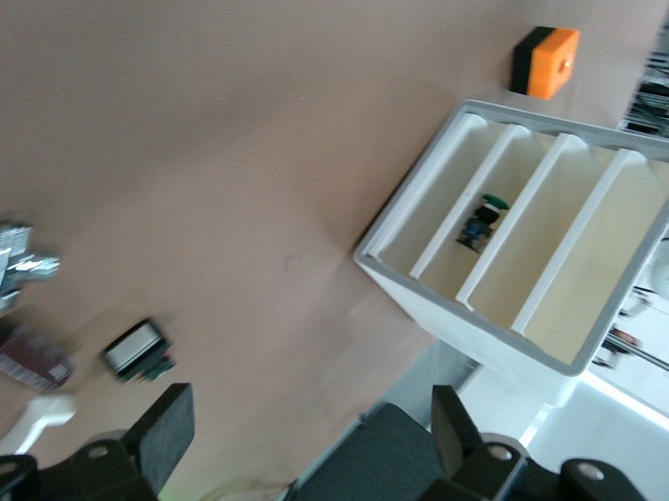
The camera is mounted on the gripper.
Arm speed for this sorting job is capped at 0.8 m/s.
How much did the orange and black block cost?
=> I can't tell that from the photo.
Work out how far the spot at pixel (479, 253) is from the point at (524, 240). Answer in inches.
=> 3
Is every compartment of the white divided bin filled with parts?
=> No, most are empty.
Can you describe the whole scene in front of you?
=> I see a light brown surface with a white, grey-rimmed bin divided into four long compartments, one of which holds a small green-topped part. An orange and black block sits beyond the bin, and several small parts, including a metallic one and a white curved one, lie toward the left. My dark gripper fingers show along the bottom edge.
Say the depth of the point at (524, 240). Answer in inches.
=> 20
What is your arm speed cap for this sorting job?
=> 0.8 m/s
